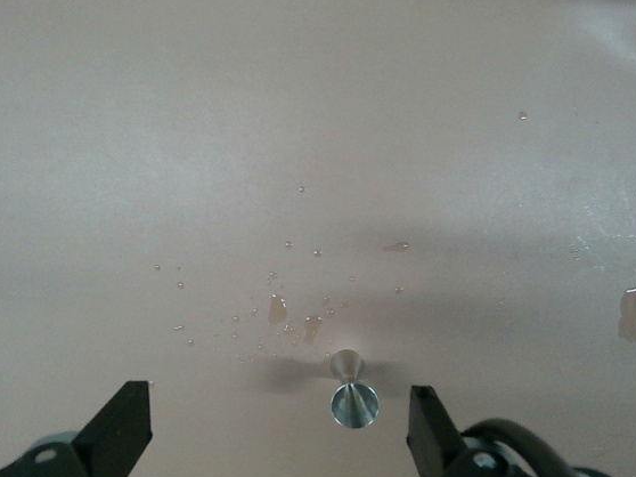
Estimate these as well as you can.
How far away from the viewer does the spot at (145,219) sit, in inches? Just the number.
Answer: 21.0
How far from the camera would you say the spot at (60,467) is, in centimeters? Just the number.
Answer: 9.9
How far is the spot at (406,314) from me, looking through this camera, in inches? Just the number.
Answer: 22.0
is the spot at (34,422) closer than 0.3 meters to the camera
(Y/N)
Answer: N
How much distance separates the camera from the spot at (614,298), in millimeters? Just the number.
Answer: 569
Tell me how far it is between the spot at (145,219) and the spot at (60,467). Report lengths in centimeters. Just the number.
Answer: 46.7
